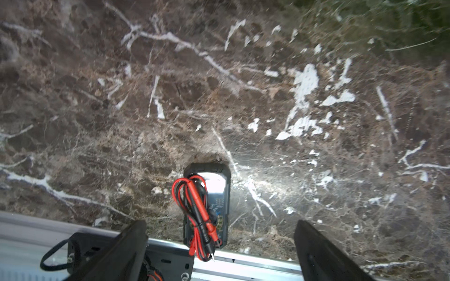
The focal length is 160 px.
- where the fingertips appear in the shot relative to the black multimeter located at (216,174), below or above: below
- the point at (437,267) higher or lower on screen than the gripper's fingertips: lower
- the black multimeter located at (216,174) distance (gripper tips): 11.4 cm
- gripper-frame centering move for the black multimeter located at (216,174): 0.5 cm left; 4.4 cm down
